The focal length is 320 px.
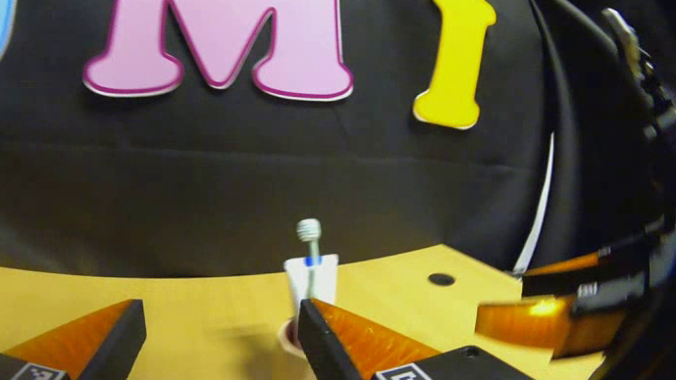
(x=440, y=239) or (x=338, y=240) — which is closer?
(x=338, y=240)

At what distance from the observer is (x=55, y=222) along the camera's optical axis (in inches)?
11.94

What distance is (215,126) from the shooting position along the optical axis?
36.3 cm

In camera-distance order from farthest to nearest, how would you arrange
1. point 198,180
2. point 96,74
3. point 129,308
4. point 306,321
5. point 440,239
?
point 440,239
point 198,180
point 96,74
point 306,321
point 129,308

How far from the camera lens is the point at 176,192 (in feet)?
1.226

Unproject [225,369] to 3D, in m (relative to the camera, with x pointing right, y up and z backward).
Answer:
(-0.100, -0.229, -0.279)

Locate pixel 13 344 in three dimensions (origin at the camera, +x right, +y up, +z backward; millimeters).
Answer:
(-331, -227, -168)

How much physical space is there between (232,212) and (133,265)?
18.7 cm

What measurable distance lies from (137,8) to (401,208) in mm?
551

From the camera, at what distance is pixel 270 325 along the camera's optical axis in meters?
0.380

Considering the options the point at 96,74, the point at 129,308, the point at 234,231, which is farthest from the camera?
the point at 234,231

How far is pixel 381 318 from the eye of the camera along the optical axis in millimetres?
431

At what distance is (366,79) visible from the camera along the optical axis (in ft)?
1.476

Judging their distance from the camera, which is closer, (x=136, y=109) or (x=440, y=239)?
(x=136, y=109)

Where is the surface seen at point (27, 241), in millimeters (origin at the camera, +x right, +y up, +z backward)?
(-441, -106, -289)

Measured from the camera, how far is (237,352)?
31.4cm

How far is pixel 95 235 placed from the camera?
13.51 inches

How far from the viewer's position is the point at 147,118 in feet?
1.032

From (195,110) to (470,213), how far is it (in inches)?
25.04

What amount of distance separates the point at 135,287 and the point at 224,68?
0.388 m

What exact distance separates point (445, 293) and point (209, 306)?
15.57 inches

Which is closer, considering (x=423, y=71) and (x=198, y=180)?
(x=198, y=180)

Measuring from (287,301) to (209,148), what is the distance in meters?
0.281
